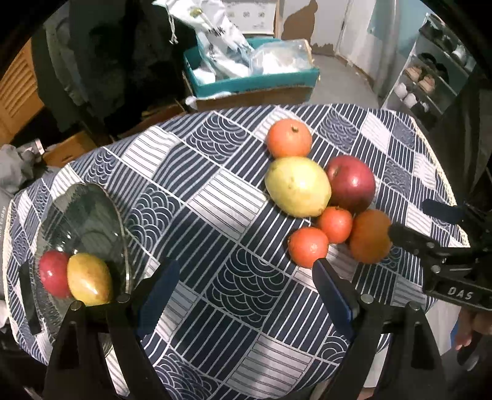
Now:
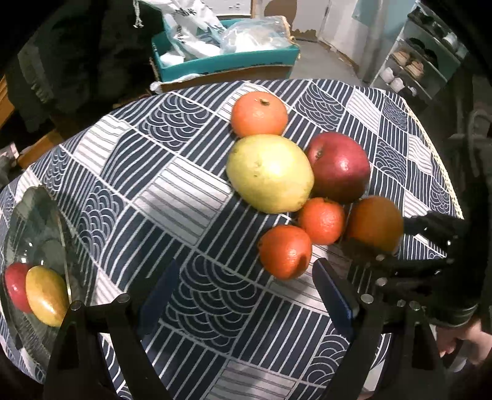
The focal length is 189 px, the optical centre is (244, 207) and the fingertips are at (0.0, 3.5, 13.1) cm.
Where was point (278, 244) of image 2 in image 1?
[303, 242]
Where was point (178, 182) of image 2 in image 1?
[224, 189]
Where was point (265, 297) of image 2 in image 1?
[290, 284]
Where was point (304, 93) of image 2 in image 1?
[325, 117]
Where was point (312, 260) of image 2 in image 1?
[328, 256]
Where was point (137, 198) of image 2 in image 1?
[191, 200]
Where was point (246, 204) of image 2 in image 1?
[278, 209]
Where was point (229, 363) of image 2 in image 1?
[259, 337]
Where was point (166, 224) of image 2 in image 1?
[215, 222]
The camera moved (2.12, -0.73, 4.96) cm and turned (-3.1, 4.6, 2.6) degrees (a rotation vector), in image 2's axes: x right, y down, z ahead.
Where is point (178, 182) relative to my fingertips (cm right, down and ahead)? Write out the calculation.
In image 1: (224, 189)
Lens distortion: too large to triangulate
Depth by eye ≈ 17.9 cm
Right of the camera ≈ -6.6 cm
Down from the camera ≈ -2.5 cm
From the fingertips = (right, down, depth) − fingertips = (-6.6, -2.5, 17.9) − (0.0, 3.5, 13.1) = (-6.6, -6.0, 4.8) cm
Between the fingers? no
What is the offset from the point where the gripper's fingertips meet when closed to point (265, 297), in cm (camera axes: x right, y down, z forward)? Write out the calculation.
In image 1: (290, 284)
Lens distortion: small
Corrected for the turn = (290, 284) rotated by (3.1, -4.6, -2.6) degrees = (277, 269)
Parallax in y = 269 − 297 = -28 px
Pixels from centre = 269 − 207 = 62 px
Depth = (focal length × move down − pixels from centre × move ahead) ÷ parallax = (189 × (-0.73) − 62 × 4.96) ÷ (-28) = (-137.97 − 307.52) ÷ (-28) = -445.49 ÷ (-28) = 15.9 cm
Right of the camera ≈ 1.9 cm
Down from the camera ≈ 8.3 cm
From the fingertips = (right, down, depth) − fingertips = (1.9, 8.3, 15.9) − (0.0, 3.5, 13.1) = (1.9, 4.8, 2.8) cm
Between the fingers? no
